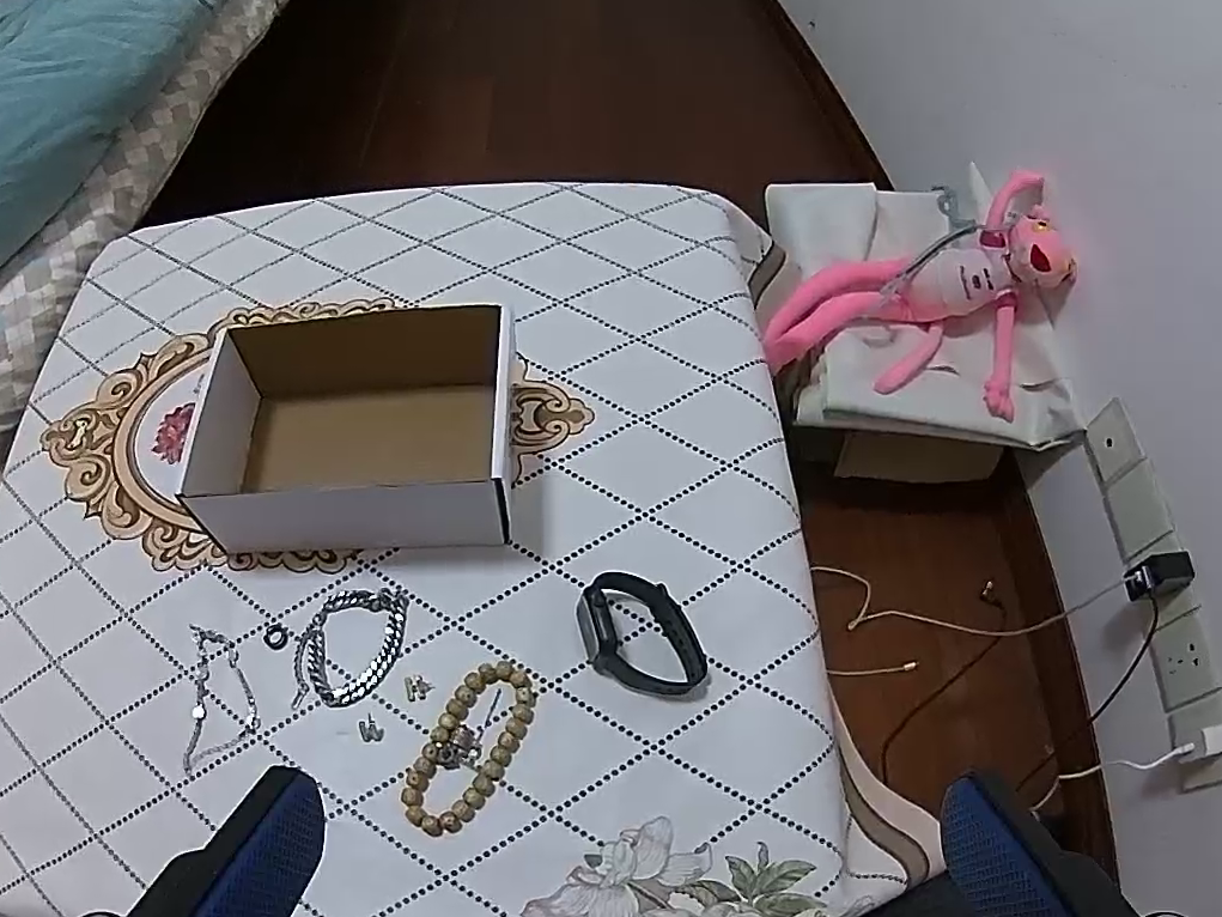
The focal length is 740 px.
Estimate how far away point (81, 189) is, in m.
0.521
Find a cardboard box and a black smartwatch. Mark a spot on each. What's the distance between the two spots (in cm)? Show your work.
Cardboard box: pixel (341, 432), depth ≈ 43.4 cm
Black smartwatch: pixel (594, 615), depth ≈ 37.2 cm
Gap across the image ≈ 19.6 cm
Depth gap = 43.4 - 37.2 = 6.2 cm
Total distance = √(gap across the image² + depth gap²) = √(19.6² + 6.2²) = 20.6 cm
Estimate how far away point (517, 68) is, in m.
1.382
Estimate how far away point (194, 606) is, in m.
0.380
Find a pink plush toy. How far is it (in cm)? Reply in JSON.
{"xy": [1027, 254], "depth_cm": 70.9}
